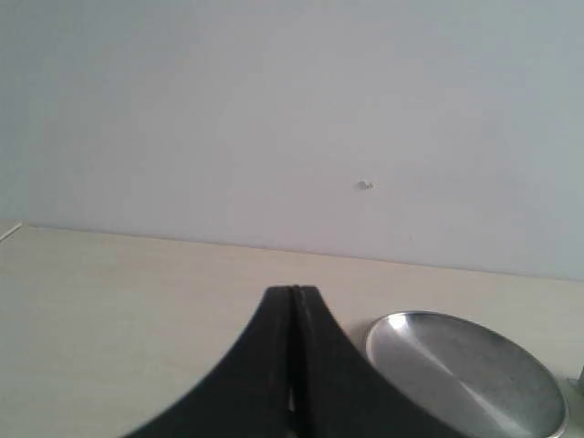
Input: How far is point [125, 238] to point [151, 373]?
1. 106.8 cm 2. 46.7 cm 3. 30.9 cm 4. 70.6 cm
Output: 3. 30.9 cm
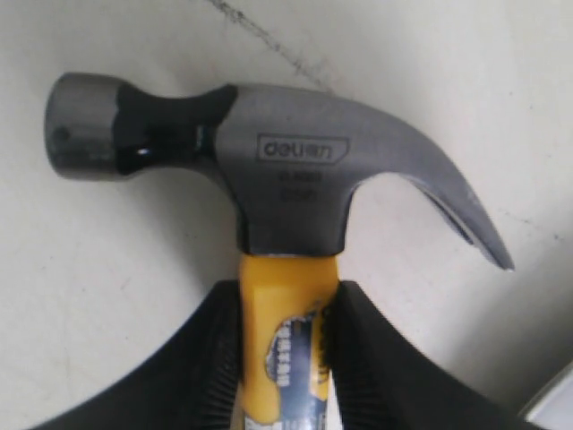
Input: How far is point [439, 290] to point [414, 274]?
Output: 1.0 cm
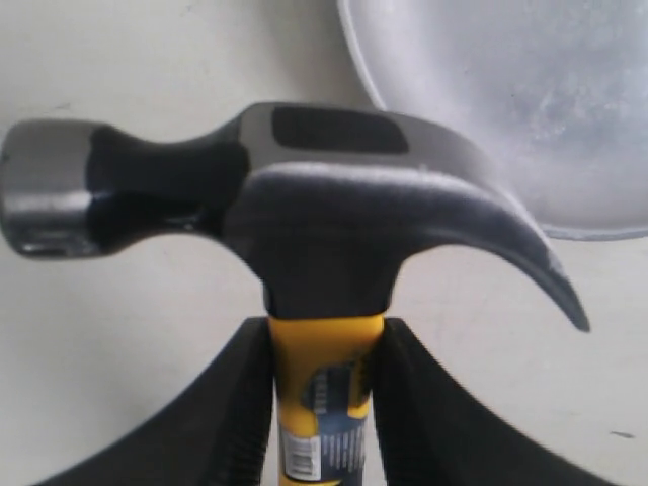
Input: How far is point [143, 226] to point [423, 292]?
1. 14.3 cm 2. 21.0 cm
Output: 1. 14.3 cm
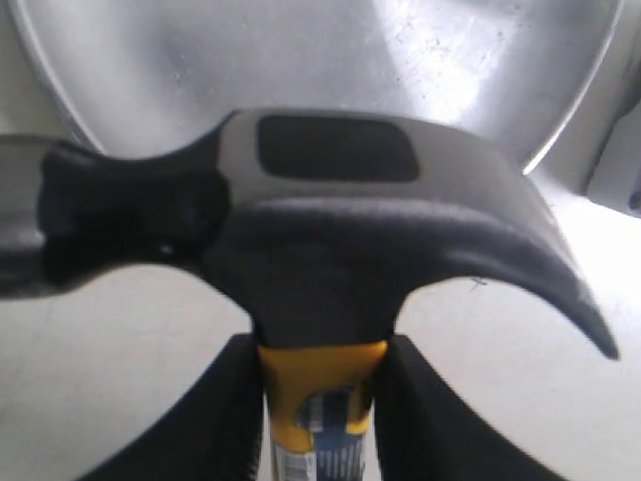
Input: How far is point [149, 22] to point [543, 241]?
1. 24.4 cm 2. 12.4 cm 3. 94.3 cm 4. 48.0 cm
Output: 2. 12.4 cm
